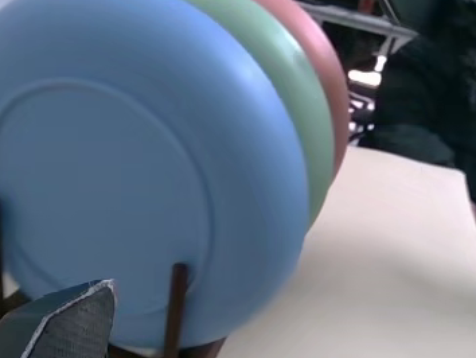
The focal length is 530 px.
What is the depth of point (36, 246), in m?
0.272
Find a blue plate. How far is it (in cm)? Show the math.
Location: (135, 147)
Edge pixels: (10, 5), (246, 319)
Span in pixels = √((246 - 10)² + (319 - 5)²) = 393 px
Actual span ≈ 17.5 cm
Depth = focal length × actual span / span in pixels = 530 × 17.5 / 393 = 23.6 cm
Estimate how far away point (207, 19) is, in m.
0.215
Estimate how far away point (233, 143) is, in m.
0.214
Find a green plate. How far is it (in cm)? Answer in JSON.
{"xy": [240, 14], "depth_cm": 26.0}
